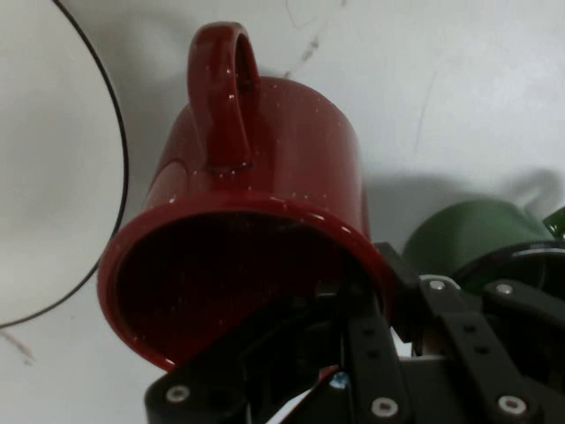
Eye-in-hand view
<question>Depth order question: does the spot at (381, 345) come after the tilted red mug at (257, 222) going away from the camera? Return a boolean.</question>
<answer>false</answer>
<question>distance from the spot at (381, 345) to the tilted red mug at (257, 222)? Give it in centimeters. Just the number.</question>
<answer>13.9</answer>
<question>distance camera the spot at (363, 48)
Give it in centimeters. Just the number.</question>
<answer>24.6</answer>
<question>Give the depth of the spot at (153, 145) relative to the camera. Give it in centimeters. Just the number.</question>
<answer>26.2</answer>
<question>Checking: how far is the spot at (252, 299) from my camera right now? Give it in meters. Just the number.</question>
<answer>0.223</answer>
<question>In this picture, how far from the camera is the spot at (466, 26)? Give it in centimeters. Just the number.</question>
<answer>24.1</answer>
